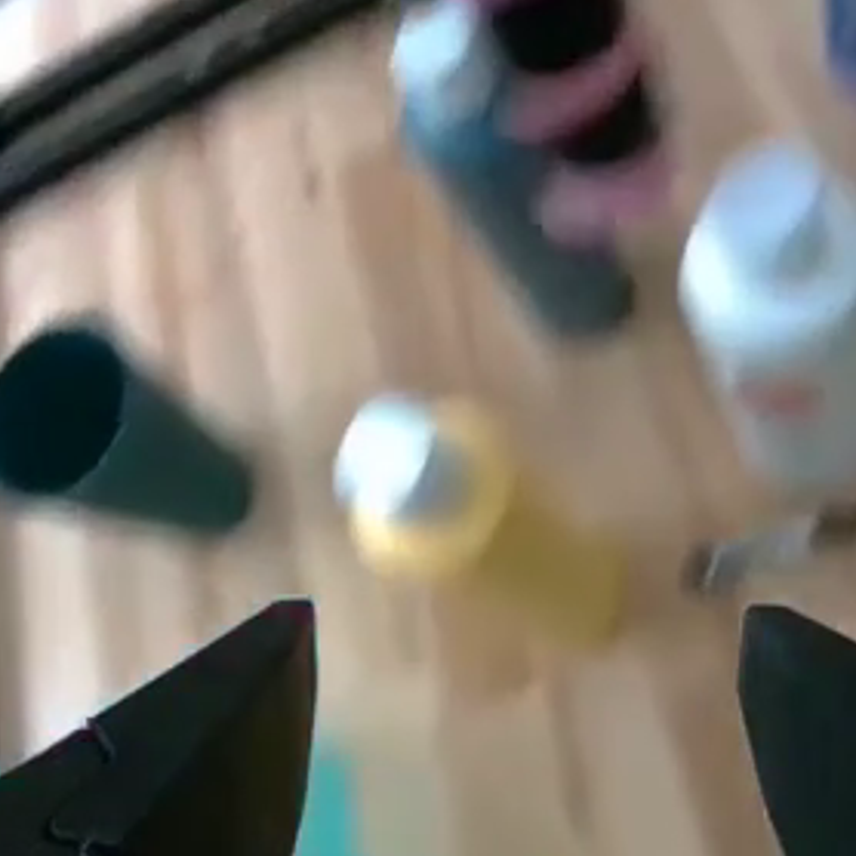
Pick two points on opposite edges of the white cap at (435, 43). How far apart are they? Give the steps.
Physical size ≈ 3.8 cm
Opposite edges: (417, 6), (470, 113)
Apparent size = sqrt((470 - 417)^2 + (113 - 6)^2) = 119 px
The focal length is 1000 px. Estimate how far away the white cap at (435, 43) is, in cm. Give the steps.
Depth = focal length * physical size / apparent size = 1000 * 3.8 / 119 = 31.9 cm
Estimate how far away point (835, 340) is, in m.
0.262
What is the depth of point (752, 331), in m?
0.261
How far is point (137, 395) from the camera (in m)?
0.379
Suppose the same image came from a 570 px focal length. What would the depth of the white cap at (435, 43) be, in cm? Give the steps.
Depth = focal length * physical size / apparent size = 570 * 3.8 / 119 = 18.2 cm
